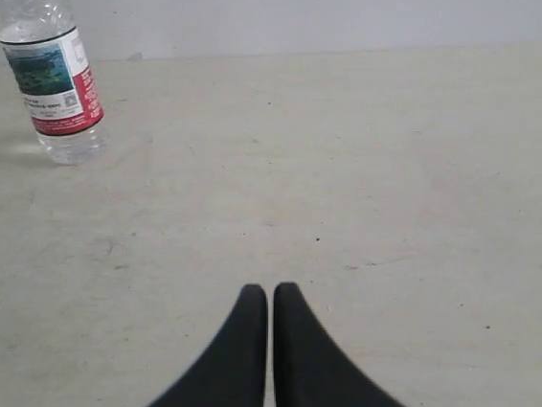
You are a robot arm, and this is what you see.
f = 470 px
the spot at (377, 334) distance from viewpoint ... 303 mm
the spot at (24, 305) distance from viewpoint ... 336 mm
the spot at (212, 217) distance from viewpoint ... 397 mm
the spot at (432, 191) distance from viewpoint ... 410 mm
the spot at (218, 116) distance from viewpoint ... 532 mm
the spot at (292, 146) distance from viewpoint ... 476 mm
